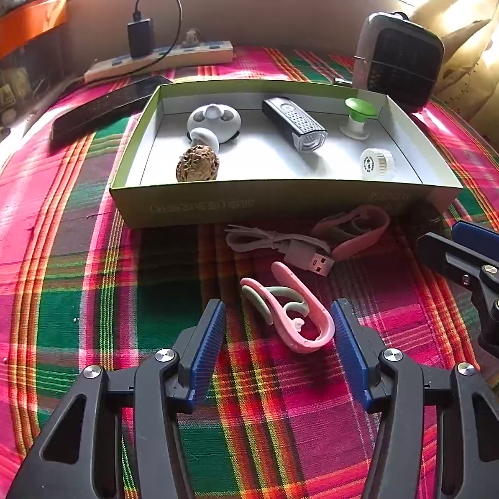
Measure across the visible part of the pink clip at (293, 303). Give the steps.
Real span ≈ 2.5 cm
Edge pixels: (270, 323), (309, 290)
Span in the image = √((309 − 270)² + (323 − 290)²) = 51 px
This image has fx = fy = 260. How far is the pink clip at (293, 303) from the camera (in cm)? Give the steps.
Depth = focal length × real span ÷ span in the image = 260 × 2.5 ÷ 51 = 12.7 cm
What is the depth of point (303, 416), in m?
0.10
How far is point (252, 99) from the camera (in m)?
0.22
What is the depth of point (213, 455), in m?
0.08
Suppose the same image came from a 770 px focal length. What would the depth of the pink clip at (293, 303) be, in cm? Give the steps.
Depth = focal length × real span ÷ span in the image = 770 × 2.5 ÷ 51 = 37.7 cm
